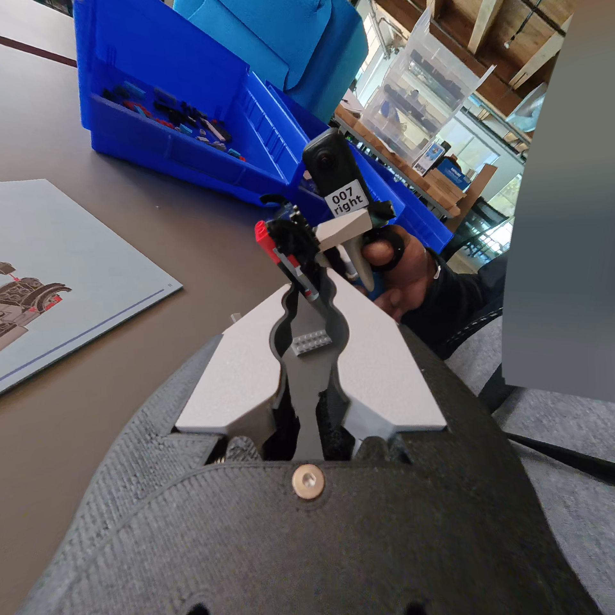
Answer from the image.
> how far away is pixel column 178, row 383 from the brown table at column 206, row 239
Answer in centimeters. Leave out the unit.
21.0
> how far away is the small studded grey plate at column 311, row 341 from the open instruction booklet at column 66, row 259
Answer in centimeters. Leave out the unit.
18.7
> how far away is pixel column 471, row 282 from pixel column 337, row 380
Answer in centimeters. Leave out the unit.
33.0
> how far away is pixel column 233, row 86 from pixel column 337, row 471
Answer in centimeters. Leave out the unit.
59.7
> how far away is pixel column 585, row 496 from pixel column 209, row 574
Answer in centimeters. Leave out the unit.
18.0
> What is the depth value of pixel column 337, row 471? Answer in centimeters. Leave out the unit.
5.2
